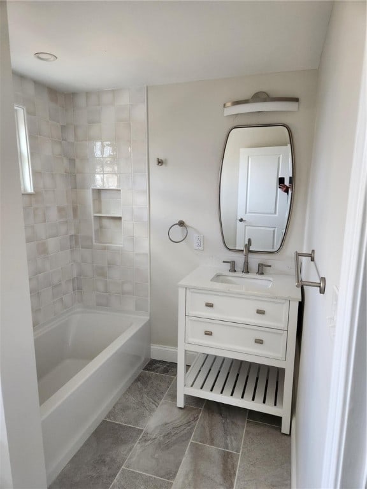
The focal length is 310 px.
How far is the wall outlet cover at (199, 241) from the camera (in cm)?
244.7
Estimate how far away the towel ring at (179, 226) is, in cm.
247.7
